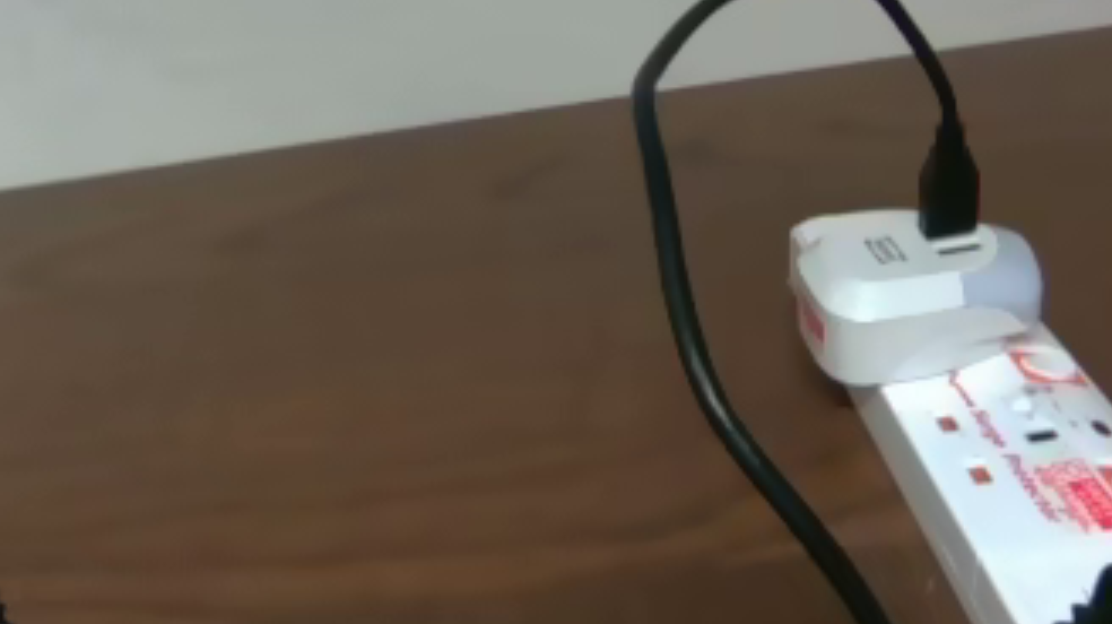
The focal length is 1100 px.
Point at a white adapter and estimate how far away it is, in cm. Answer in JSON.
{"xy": [910, 303], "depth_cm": 33.0}
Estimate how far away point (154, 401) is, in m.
0.444
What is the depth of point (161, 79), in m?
0.606
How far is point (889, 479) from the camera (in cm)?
34.0
